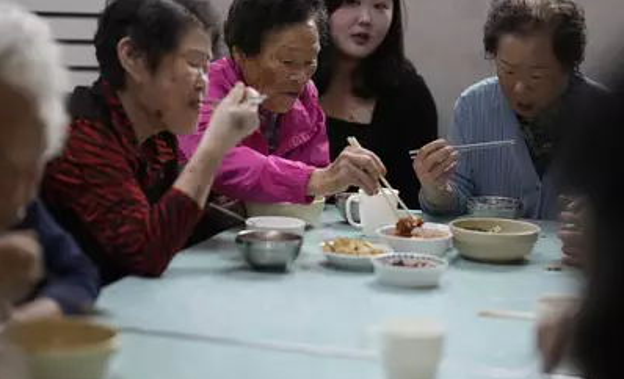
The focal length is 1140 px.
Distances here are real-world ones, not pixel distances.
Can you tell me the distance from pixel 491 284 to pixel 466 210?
938mm

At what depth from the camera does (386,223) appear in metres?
2.98

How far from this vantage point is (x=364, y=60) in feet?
13.6

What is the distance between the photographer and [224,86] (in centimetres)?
323

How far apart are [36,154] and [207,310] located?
22.9 inches

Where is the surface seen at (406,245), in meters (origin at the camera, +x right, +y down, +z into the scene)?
(0.22, 0.13, 2.69)

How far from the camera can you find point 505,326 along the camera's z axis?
2154mm

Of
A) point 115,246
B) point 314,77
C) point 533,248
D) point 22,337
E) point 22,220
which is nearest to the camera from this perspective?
point 22,337

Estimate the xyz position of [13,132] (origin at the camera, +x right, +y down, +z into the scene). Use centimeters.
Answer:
(-43, -8, 164)

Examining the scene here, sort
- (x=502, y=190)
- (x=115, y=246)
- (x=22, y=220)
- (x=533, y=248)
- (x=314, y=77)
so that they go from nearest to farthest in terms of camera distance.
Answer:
(x=22, y=220) < (x=115, y=246) < (x=533, y=248) < (x=502, y=190) < (x=314, y=77)

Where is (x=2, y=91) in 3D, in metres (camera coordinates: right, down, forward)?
(-0.45, -0.14, 1.63)

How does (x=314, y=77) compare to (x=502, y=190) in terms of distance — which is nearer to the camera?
(x=502, y=190)

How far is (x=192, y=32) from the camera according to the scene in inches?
96.8

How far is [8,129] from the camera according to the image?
1635 millimetres

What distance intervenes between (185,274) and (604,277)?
5.80 feet

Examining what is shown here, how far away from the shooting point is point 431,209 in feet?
11.2

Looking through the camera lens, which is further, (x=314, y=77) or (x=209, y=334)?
(x=314, y=77)

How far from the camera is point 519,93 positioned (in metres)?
3.43

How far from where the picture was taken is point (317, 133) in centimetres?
356

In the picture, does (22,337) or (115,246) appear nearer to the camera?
(22,337)

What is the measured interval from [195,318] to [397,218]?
100cm

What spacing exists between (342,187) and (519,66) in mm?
746

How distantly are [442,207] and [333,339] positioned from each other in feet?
4.77
